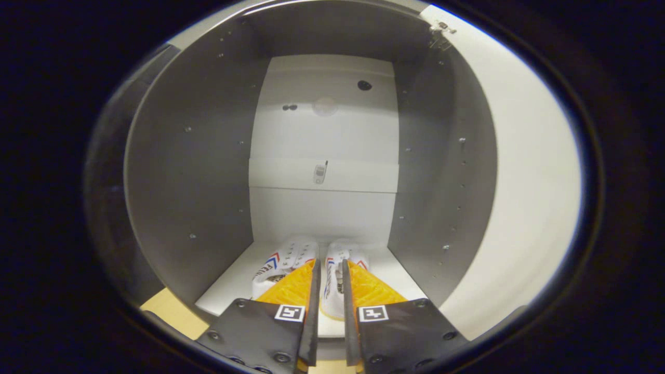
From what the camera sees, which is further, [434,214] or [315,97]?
[315,97]

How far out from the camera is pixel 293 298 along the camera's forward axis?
0.282 feet

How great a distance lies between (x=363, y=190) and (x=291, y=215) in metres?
0.192

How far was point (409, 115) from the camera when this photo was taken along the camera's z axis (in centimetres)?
32.1

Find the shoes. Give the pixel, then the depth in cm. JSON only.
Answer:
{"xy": [291, 259], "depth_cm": 28.6}

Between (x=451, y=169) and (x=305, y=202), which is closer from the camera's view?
(x=451, y=169)

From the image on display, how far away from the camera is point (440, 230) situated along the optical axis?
0.228 meters

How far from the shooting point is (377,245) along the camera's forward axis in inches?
17.24

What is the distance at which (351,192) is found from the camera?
1.352 ft

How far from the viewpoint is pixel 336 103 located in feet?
1.214

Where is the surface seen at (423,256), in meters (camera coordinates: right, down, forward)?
(0.158, 0.132, 0.267)

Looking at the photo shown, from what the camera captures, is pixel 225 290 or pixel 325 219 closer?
pixel 225 290

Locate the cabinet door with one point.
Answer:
(524, 171)

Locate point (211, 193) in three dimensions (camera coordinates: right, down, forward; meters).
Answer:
(-0.223, -0.001, 0.242)

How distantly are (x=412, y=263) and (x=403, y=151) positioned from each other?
0.288m

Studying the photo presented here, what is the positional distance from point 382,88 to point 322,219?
434mm

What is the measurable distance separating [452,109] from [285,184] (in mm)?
387

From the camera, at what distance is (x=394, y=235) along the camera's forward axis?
0.407 metres

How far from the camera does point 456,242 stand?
18.7 centimetres

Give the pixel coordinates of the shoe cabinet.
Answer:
(187, 171)
